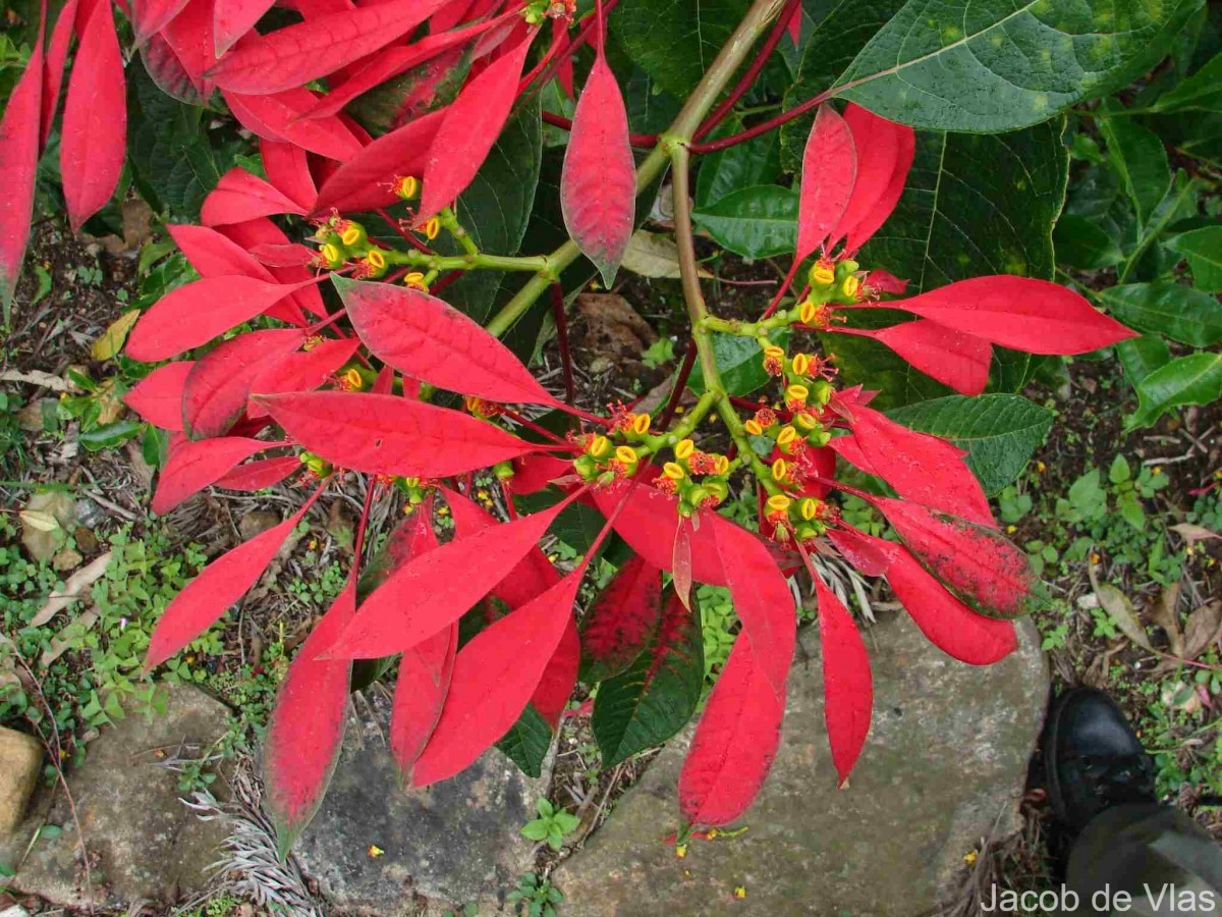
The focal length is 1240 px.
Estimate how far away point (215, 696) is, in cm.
117.2
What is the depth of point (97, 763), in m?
1.180
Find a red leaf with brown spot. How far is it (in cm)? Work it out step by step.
Pixel: (307, 727)
Edges: (280, 855), (353, 576)
Apparent size = √((353 − 280)² + (855 − 576)²) = 288 px
Physical size ≈ 12.8 cm
Depth = focal length × physical size / apparent size = 1240 × 12.8 / 288 = 55.1 cm
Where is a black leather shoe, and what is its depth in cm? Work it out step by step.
Pixel: (1093, 758)
Edges: (1080, 689), (1101, 811)
Apparent size = √((1101 − 1080)² + (811 − 689)²) = 124 px
Physical size ≈ 11.9 cm
Depth = focal length × physical size / apparent size = 1240 × 11.9 / 124 = 119.0 cm
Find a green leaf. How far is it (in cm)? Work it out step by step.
Pixel: (984, 432)
Edges: (888, 412), (1039, 444)
Apparent size = √((1039 − 888)² + (444 − 412)²) = 154 px
Physical size ≈ 8.0 cm
Depth = focal length × physical size / apparent size = 1240 × 8.0 / 154 = 64.4 cm
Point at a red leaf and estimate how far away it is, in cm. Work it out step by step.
Pixel: (392, 433)
Edges: (261, 401), (534, 450)
Apparent size = √((534 − 261)² + (450 − 401)²) = 277 px
Physical size ≈ 10.9 cm
Depth = focal length × physical size / apparent size = 1240 × 10.9 / 277 = 48.8 cm
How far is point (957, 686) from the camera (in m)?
1.119
